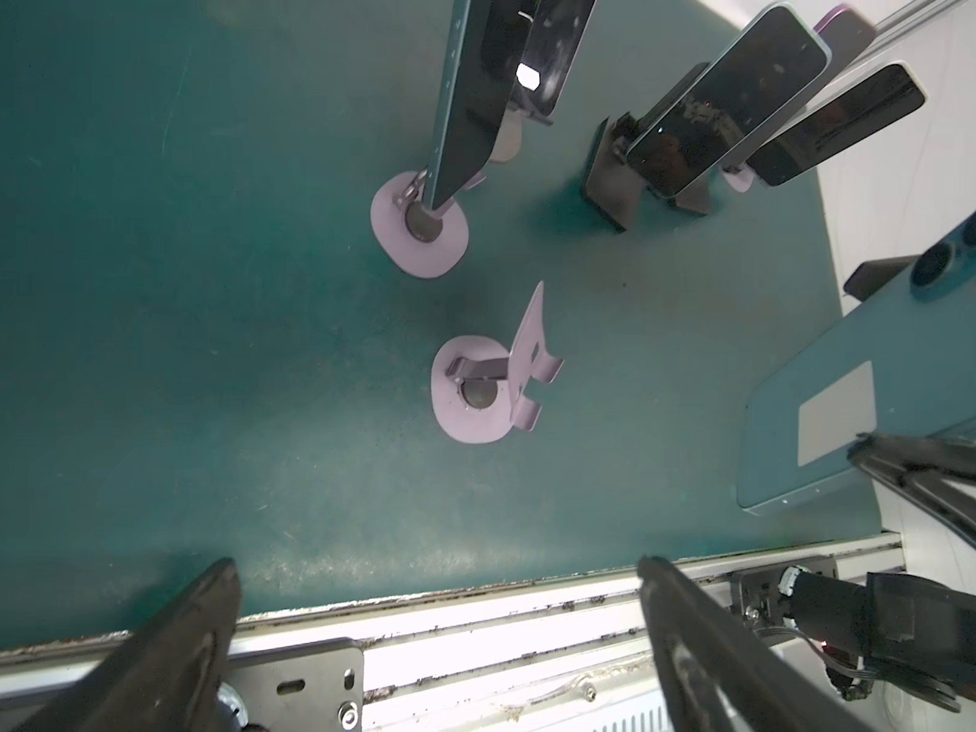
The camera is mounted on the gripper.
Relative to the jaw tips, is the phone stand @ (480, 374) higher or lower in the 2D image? higher
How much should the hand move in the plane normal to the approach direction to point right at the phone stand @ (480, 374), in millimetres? 34 mm to the right; 63 mm down
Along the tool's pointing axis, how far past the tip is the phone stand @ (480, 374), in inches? 7.9 in
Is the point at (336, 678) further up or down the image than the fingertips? down
